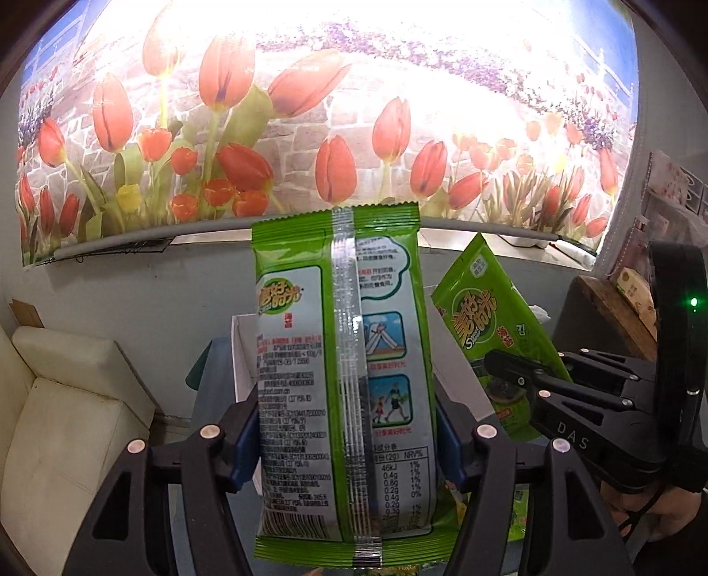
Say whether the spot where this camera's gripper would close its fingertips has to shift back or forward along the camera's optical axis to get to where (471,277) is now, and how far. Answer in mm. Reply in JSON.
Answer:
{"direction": "forward", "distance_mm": 54}

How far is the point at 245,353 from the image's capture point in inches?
13.04

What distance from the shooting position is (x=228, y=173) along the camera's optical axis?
0.321m

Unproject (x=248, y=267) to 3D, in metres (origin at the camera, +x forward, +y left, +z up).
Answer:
(0.451, 0.177, 0.068)

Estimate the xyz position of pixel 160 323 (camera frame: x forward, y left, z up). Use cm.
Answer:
(50.2, 42.3, -3.9)

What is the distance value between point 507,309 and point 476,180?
33.4cm

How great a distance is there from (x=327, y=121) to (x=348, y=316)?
0.324 meters

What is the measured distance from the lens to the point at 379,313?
0.098 meters

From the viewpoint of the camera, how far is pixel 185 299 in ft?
1.553

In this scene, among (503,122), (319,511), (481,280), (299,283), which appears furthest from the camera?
(503,122)

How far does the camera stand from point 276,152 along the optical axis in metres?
0.319

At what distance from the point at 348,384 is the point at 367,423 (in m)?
0.015

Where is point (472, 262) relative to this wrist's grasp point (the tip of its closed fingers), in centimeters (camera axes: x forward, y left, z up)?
(5.1, -8.9, 6.6)

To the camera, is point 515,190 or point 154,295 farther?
point 154,295

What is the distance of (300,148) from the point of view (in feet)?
1.054

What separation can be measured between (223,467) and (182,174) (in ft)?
1.285

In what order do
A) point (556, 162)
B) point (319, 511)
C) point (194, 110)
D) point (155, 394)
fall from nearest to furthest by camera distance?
point (319, 511) < point (194, 110) < point (556, 162) < point (155, 394)

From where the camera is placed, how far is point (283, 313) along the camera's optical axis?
0.102 meters

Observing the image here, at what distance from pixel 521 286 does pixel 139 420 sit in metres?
1.113

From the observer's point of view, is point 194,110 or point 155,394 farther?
point 155,394

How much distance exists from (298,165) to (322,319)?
318 mm

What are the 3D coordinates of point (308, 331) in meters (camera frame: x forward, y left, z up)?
(0.097, 0.015, -0.009)

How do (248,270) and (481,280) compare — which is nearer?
(481,280)

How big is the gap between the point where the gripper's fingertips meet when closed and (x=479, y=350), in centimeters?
11.2

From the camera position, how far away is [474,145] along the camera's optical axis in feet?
1.136

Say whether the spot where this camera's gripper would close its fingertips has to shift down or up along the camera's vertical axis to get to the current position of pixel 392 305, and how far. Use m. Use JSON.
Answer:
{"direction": "up", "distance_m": 0.035}

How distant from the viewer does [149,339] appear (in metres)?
0.526
